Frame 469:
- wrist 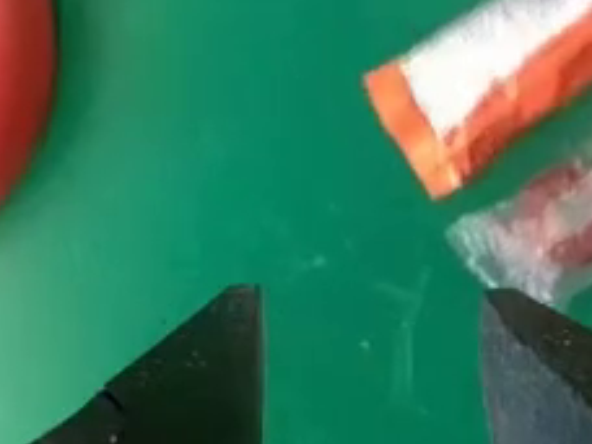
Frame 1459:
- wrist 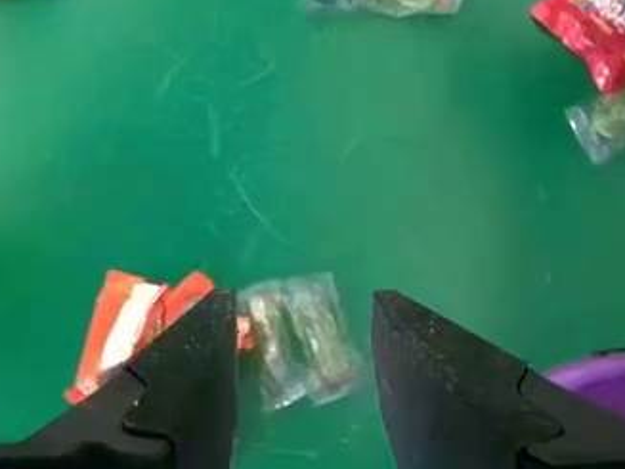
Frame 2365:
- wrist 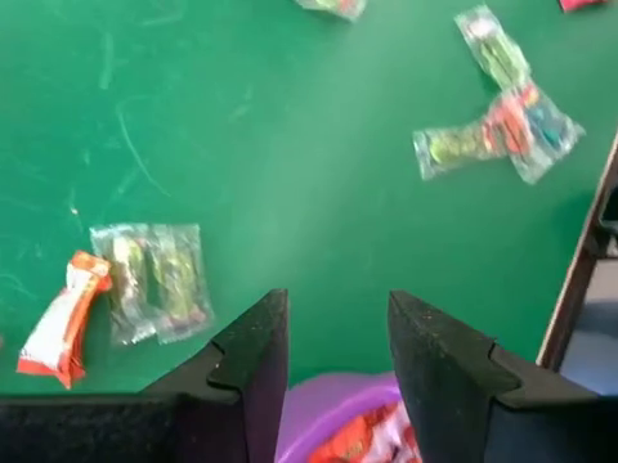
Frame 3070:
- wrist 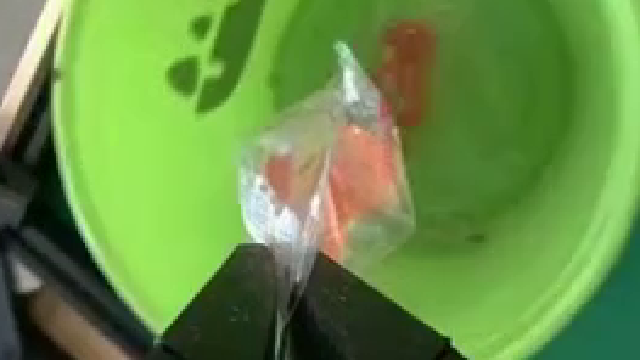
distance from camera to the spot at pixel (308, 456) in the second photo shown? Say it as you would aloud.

Fourteen inches

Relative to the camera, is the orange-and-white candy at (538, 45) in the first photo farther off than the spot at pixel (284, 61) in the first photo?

Nope

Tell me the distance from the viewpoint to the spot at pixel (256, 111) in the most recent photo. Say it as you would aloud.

Eleven inches

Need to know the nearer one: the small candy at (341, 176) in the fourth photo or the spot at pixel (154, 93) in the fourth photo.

The small candy at (341, 176) in the fourth photo

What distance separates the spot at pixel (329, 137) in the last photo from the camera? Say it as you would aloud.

Five inches

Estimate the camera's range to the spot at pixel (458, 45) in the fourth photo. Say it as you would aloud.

Eleven inches

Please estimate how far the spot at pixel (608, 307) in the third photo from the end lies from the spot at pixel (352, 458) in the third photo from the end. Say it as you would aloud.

Seven inches

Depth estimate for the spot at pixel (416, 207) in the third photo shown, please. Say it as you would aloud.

Thirteen inches

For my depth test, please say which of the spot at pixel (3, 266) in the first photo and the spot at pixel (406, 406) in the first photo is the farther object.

The spot at pixel (3, 266) in the first photo

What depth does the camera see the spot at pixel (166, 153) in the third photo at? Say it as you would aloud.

Eleven inches

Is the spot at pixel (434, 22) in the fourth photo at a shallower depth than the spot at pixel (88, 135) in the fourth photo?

Nope

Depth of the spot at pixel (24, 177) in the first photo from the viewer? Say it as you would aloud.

Eleven inches

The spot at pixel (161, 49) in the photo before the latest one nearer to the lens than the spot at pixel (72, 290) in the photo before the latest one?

Nope

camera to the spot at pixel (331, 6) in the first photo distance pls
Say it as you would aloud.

Ten inches

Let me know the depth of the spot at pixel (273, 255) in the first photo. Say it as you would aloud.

Ten inches

